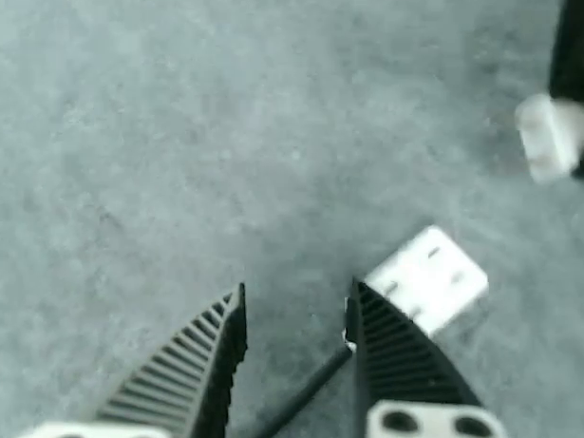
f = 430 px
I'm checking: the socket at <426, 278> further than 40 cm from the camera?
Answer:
no
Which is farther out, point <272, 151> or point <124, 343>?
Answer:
point <272, 151>
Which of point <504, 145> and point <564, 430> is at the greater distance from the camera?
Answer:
point <504, 145>
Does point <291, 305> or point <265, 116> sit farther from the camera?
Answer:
point <265, 116>
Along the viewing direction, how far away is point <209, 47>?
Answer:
26.0 cm
